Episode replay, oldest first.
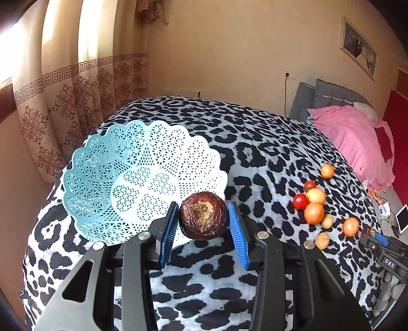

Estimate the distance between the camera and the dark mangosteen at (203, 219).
Depth: 113 millimetres.
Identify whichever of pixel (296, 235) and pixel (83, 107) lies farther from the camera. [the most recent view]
I think pixel (83, 107).
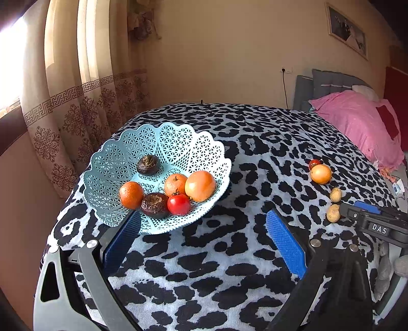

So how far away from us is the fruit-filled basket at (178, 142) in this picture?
I'd say 291 millimetres.
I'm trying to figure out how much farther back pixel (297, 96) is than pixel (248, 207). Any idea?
Looks like 1243 millimetres.
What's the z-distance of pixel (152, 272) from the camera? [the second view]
Somewhere near 136 millimetres.
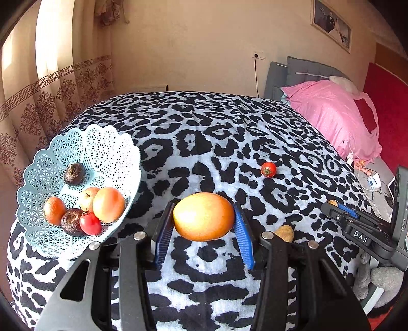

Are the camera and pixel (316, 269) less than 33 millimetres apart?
no
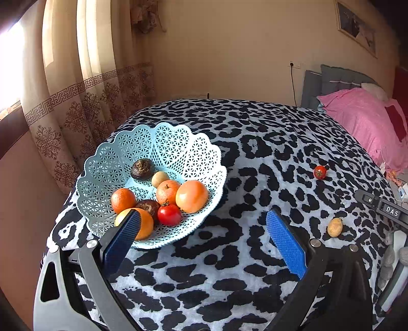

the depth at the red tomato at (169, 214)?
That's 175 millimetres.
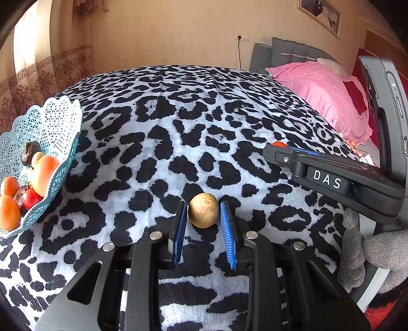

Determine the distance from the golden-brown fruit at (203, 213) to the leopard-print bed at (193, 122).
Roughly 152 millimetres.
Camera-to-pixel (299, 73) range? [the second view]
About 1340 millimetres from the camera.
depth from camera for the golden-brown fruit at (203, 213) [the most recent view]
The golden-brown fruit at (203, 213) sits about 108 millimetres away.
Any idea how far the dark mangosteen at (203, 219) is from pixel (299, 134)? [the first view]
It's about 486 millimetres.
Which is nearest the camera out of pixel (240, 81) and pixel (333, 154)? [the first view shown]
Pixel (333, 154) is closer.
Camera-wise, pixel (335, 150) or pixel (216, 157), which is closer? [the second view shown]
It's pixel (216, 157).
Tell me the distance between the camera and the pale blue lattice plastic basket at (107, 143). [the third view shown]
Looks like 223 millimetres.
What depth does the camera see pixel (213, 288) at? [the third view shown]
Its depth is about 129 millimetres.
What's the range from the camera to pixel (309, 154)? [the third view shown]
Close to 315 millimetres.
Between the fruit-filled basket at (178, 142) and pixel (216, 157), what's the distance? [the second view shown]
Close to 87 millimetres.
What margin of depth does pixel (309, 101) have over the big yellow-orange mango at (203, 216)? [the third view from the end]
I'd say 990 millimetres.
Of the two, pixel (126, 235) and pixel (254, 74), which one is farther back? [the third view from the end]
It would be pixel (254, 74).
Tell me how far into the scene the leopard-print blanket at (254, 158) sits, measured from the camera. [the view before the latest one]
Maybe 289 millimetres.
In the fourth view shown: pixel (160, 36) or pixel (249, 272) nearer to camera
Pixel (249, 272) is closer.
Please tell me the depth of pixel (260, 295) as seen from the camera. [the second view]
Maybe 113 millimetres.
